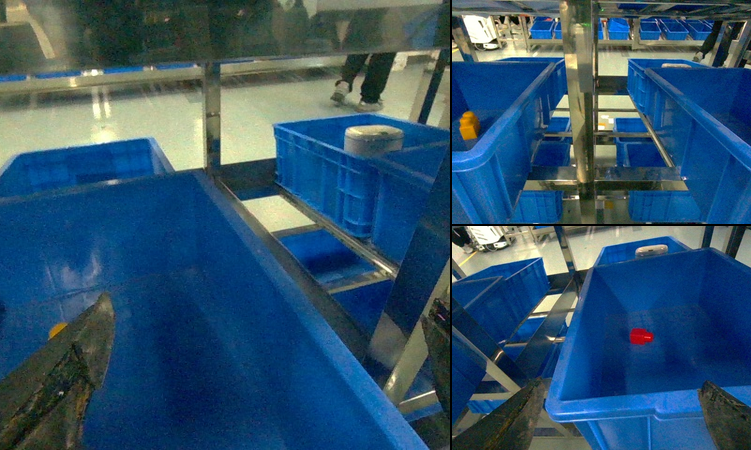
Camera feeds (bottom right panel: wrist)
Operator: open gripper how much for the red block located at (640, 336) in centimetres?
Robot: approx. 6 cm
Operator: dist the blue crate located at (606, 405) to the red block located at (640, 336) in centimetres?
Robot: approx. 34 cm
Operator: which of the blue crate located at (606, 405) and the red block located at (640, 336) does the camera see from farther away
Robot: the red block
